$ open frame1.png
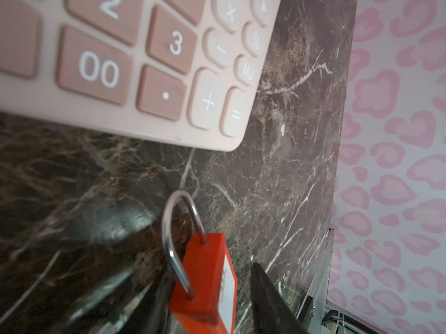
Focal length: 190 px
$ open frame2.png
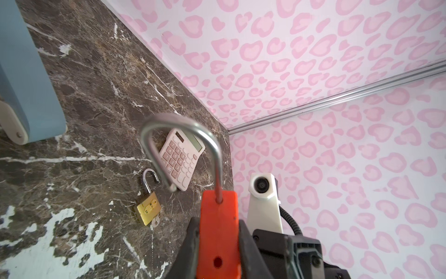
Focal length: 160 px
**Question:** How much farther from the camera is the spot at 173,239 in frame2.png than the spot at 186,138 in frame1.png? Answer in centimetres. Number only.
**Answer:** 27.0

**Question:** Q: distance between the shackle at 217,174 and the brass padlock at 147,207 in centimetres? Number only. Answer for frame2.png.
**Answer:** 27.3

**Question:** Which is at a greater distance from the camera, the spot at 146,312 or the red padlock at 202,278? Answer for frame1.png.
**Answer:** red padlock at 202,278

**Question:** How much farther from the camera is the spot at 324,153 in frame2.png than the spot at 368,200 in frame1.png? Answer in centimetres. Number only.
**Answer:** 18.3

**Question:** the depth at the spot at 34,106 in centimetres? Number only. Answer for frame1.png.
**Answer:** 4.4

